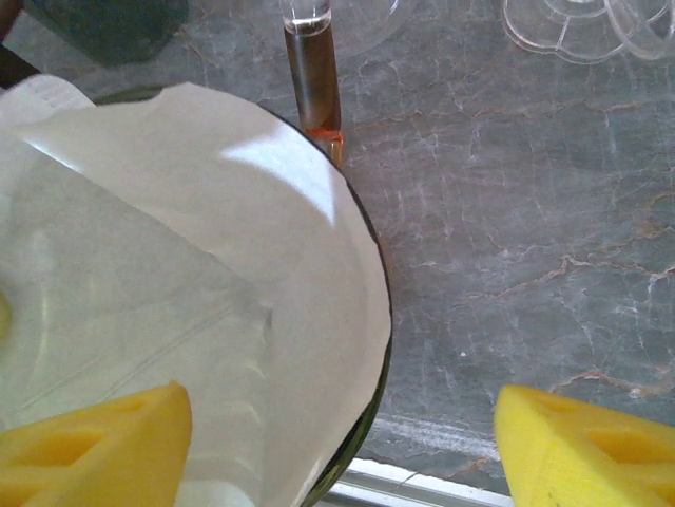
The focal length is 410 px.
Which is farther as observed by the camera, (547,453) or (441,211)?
(441,211)

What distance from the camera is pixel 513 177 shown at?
241mm

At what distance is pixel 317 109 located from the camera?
20.3 centimetres

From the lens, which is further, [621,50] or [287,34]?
[621,50]

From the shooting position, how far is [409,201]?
0.816 ft

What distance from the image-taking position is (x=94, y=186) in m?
0.105

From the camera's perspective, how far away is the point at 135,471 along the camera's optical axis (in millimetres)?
70

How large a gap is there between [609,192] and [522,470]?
20.8 cm

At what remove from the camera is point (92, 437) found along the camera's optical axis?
0.228ft

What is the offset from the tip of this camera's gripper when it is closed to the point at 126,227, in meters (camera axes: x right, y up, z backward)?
(-0.061, 0.042, -0.022)

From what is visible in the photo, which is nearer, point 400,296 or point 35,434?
point 35,434

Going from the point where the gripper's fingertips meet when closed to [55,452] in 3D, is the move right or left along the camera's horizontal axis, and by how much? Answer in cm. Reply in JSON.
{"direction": "left", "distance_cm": 5.0}

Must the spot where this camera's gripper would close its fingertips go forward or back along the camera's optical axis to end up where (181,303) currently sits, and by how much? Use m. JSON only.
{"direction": "forward", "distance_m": 0.041}

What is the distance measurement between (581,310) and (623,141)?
0.100 m

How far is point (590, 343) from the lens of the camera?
0.234 m

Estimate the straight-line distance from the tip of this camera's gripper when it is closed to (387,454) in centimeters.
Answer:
18.0

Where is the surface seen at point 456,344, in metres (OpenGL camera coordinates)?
(0.068, -0.056, -0.244)

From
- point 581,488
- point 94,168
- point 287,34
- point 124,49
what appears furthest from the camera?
point 124,49

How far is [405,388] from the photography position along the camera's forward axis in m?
0.247

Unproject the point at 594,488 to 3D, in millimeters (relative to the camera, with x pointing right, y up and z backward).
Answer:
(36, -34, -59)

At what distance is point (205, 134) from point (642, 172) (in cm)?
24.7

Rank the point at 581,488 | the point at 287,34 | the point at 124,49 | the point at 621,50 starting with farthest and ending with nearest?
the point at 124,49, the point at 621,50, the point at 287,34, the point at 581,488

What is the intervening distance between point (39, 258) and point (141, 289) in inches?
1.13

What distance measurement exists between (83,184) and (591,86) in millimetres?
261

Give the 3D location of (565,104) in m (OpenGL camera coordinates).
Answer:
(0.131, 0.085, -0.238)

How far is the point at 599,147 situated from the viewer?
0.236 m

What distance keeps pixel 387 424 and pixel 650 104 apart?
24.0 centimetres
